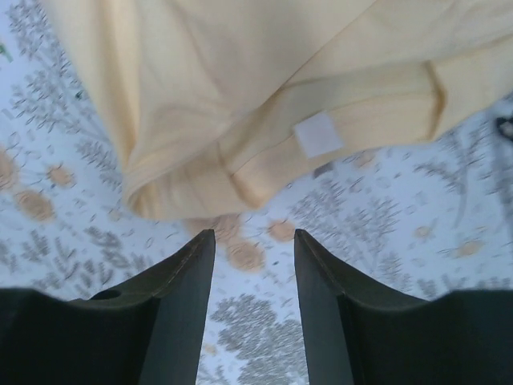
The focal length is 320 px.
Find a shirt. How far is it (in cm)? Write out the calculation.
Location: (241, 105)
Edges: (97, 109), (480, 109)
Span in pixels = 480 - 97 = 383 px
Physical span ≈ 22.7 cm
Distance from the camera = focal length * physical span / span in pixels = 320 * 22.7 / 383 = 19.0 cm
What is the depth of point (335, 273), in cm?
9.0
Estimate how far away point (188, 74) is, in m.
0.167
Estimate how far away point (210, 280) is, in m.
0.135
